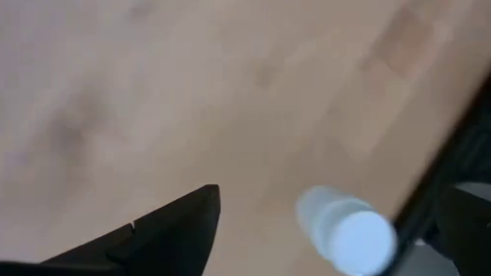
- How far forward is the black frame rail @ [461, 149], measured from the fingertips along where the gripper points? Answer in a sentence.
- That'd be 14 cm.
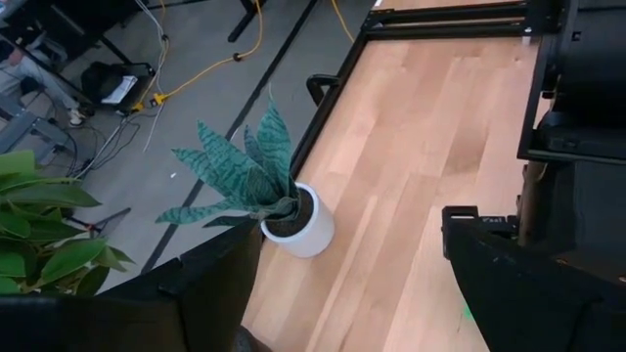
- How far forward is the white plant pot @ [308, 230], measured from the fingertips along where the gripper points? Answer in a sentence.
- That'd be 29 cm.
